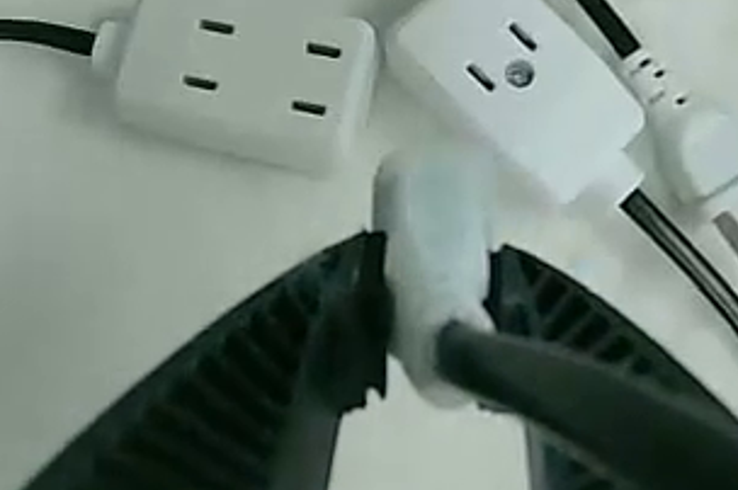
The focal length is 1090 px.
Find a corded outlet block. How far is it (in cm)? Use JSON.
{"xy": [226, 66], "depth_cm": 22.4}
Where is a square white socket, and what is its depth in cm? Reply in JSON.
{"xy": [508, 76], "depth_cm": 21.7}
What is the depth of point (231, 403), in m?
0.103
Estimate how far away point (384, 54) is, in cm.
23.3
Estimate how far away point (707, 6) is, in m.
0.243
